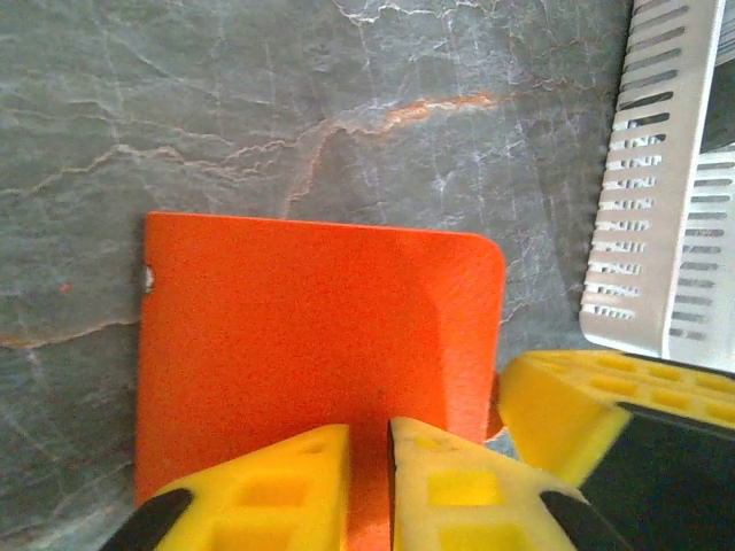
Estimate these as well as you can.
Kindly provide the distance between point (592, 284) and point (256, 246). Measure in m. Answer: 0.175
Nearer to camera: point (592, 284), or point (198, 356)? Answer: point (198, 356)
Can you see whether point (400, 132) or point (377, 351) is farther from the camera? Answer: point (400, 132)
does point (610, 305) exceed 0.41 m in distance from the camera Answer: nope
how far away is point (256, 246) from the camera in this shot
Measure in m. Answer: 0.095
